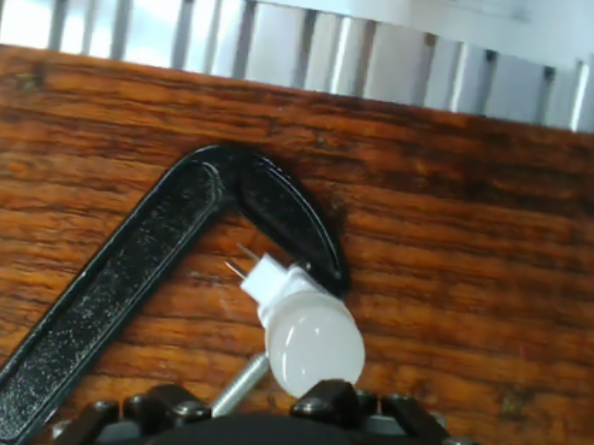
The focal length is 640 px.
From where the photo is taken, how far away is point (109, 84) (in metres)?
0.404

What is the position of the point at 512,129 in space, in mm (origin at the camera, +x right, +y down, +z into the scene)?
(139, -60, 423)

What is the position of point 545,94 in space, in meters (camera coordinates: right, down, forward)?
(0.160, -0.083, 0.424)

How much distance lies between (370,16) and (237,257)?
0.177 m

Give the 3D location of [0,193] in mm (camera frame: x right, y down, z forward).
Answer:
(-192, -19, 406)

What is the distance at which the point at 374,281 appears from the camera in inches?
16.79

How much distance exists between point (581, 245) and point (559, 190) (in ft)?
0.130

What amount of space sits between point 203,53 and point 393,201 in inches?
6.16

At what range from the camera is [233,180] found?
1.317 ft

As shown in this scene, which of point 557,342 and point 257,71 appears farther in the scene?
point 557,342

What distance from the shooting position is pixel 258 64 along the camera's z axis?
411mm

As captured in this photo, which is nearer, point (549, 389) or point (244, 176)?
point (244, 176)

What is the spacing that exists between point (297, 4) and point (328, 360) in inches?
8.83

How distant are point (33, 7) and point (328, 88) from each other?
195mm

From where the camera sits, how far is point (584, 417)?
443mm

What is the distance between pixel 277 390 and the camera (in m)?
0.429

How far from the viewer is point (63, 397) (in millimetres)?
407

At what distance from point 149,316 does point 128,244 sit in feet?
0.171

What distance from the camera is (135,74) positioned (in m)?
0.404

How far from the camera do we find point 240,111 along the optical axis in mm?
411

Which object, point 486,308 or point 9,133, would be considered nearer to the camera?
point 9,133
